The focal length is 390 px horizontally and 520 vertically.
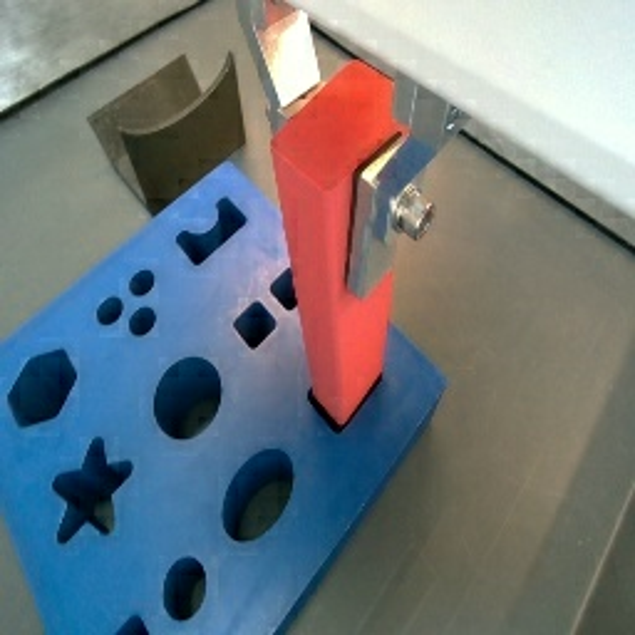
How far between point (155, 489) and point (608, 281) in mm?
375

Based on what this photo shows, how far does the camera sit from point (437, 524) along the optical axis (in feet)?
0.83

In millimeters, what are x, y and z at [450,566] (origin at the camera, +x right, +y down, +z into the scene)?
(89, 117, 244)

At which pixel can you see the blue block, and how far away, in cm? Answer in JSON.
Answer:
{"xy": [147, 447], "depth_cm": 23.0}

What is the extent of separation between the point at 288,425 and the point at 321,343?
6.4 centimetres

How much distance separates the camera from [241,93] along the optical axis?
0.46m

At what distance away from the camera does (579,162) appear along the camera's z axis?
68mm

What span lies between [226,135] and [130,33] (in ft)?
0.77

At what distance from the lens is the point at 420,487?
0.26 m

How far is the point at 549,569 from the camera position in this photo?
24.1 centimetres

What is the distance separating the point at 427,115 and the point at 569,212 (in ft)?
1.12

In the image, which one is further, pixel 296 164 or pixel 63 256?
pixel 63 256

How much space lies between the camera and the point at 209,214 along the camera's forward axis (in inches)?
12.18

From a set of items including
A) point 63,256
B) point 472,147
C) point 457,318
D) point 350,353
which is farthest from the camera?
point 472,147

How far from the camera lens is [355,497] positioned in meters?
0.21

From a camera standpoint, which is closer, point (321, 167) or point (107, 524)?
point (321, 167)

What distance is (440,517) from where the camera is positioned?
10.07 inches

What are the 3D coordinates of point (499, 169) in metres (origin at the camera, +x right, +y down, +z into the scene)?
(0.192, -0.114, 0.390)
